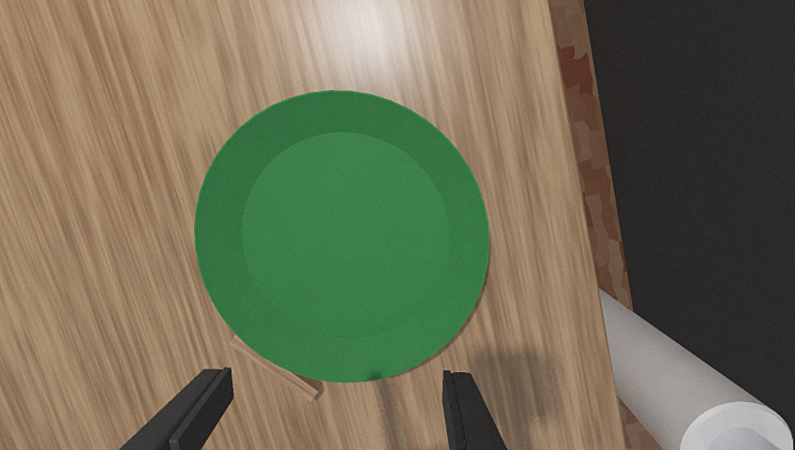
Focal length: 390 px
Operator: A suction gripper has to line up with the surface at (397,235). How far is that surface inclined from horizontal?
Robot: 0 degrees
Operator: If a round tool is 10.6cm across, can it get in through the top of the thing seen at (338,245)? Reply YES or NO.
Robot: YES
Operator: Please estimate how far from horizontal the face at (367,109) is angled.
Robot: 40 degrees
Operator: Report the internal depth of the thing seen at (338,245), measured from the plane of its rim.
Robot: 2.2cm
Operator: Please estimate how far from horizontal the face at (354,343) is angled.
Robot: 37 degrees
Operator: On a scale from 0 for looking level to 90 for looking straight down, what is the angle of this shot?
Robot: 80 degrees
